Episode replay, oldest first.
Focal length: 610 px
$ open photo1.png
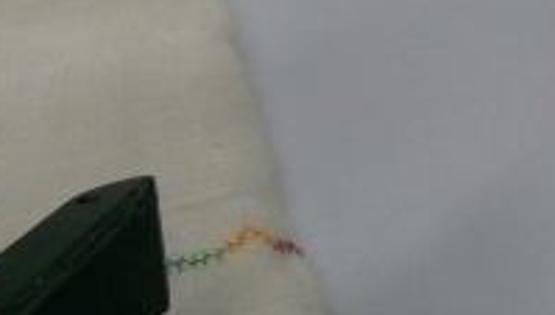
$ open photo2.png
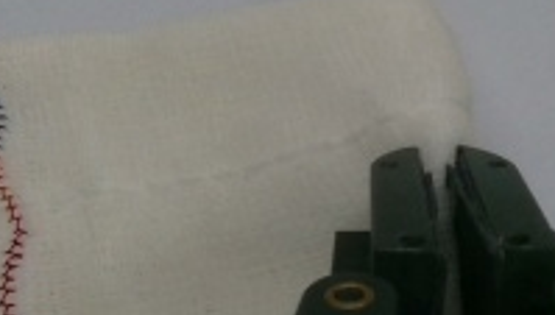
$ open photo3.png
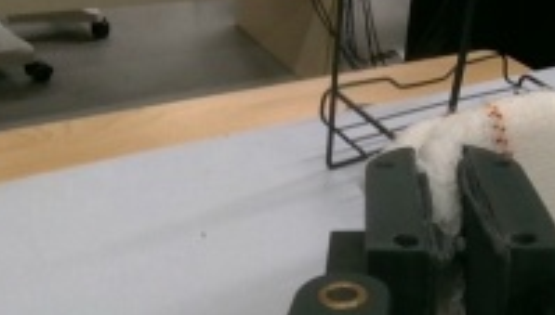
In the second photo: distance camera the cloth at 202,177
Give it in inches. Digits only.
4.6
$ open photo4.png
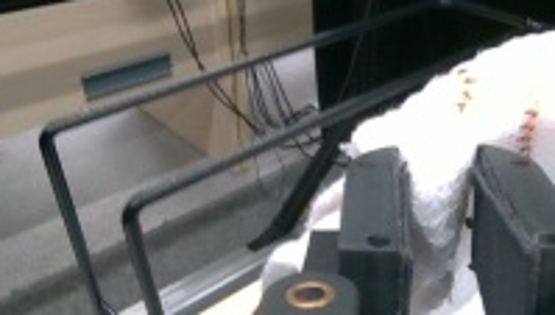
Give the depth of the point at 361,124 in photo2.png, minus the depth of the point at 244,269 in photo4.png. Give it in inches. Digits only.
-52.0
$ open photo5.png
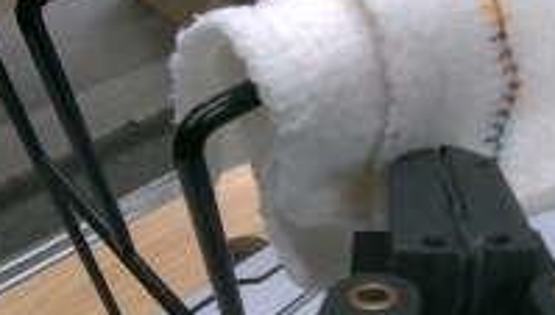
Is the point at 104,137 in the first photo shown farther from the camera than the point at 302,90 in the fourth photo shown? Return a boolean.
false
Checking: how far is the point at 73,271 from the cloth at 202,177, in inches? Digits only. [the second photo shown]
1.1
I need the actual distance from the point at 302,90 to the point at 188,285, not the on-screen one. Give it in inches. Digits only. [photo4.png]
32.9
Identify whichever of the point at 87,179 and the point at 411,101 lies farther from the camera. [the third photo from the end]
point at 411,101
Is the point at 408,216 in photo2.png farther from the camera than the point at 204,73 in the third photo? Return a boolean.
false
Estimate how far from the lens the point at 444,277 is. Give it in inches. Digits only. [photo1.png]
5.3
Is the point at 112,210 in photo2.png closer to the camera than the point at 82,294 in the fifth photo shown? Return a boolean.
true
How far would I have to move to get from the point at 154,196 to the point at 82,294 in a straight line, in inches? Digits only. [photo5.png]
36.4
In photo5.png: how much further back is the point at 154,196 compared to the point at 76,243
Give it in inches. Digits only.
43.9
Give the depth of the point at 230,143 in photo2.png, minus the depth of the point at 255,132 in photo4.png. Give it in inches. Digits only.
-63.8
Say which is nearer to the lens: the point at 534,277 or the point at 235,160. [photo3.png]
point at 534,277
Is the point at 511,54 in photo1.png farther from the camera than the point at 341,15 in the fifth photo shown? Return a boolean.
true
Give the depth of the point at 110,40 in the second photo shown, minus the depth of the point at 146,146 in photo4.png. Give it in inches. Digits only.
-70.2
